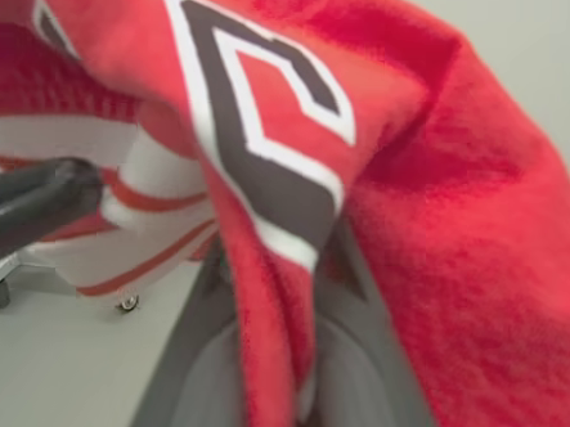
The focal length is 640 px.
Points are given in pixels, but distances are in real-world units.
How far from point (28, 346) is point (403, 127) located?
946 mm

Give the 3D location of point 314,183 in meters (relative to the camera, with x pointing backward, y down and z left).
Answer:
(-0.083, -0.004, -0.004)

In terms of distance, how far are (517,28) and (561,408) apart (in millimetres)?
695

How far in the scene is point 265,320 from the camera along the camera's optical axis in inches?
3.02

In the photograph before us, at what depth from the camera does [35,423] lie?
80.9 centimetres

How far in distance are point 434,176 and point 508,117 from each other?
17 mm

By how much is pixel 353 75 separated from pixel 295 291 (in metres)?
0.04

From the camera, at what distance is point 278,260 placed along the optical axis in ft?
0.26

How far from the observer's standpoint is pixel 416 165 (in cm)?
10.9

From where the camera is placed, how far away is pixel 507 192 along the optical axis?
0.360 feet

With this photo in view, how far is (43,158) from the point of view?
12.5 centimetres

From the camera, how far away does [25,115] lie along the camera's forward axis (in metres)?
0.12

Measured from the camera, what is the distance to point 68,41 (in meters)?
0.09

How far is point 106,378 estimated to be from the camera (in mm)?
857

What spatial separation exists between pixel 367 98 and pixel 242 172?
28 mm

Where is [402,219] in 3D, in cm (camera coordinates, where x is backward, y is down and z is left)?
(-10.5, 0.1, -1.9)

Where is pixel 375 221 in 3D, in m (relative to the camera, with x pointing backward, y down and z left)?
(-0.105, 0.001, -0.015)

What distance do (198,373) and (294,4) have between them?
63 mm
